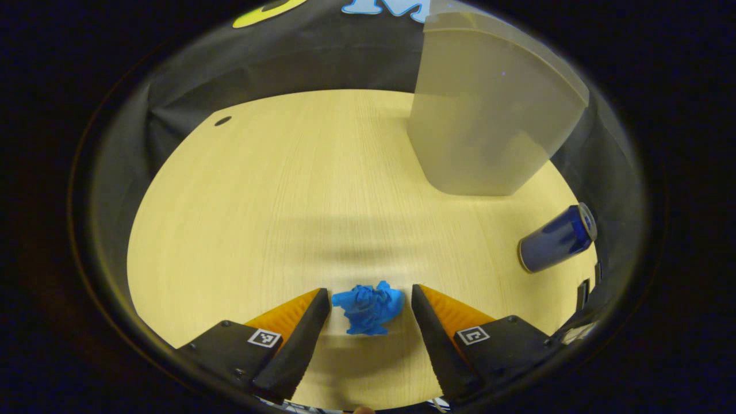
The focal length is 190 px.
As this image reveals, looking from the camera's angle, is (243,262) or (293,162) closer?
(243,262)

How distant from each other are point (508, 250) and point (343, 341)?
0.23m

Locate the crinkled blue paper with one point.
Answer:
(368,307)

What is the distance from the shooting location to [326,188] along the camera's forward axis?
8.70 inches

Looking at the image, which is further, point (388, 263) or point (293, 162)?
point (293, 162)

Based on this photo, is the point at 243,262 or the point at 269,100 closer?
the point at 243,262

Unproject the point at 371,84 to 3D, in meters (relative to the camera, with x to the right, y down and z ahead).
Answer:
(0.013, -0.455, 0.454)

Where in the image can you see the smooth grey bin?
(489, 115)

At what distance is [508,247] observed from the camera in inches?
7.46

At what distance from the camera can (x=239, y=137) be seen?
0.938ft

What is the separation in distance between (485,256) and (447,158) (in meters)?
0.14

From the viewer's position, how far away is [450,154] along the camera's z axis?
179 millimetres

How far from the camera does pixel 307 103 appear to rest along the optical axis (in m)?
0.38

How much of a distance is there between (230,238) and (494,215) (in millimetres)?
347

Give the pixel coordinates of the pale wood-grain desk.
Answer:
(241, 218)

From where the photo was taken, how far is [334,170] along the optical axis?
9.44 inches

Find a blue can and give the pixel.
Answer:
[556, 238]

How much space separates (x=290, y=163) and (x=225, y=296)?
21.9cm

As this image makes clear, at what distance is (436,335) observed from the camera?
0.07m

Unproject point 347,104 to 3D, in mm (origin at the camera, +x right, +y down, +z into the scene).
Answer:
(-48, -295, 376)

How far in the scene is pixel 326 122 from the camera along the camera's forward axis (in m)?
0.32
